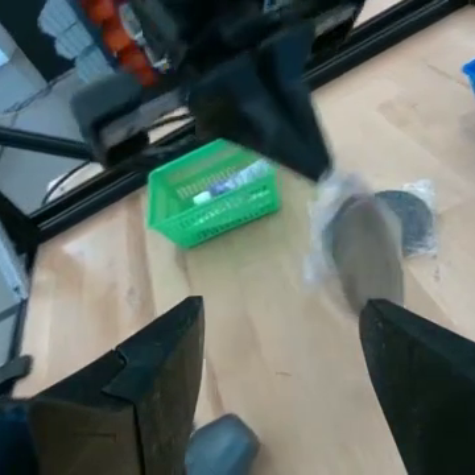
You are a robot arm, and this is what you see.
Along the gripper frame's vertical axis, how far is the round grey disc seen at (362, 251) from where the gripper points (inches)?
down 1 inch
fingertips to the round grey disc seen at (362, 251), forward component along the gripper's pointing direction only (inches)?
roughly 4 inches
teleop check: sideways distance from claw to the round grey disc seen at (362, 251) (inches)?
right 2 inches
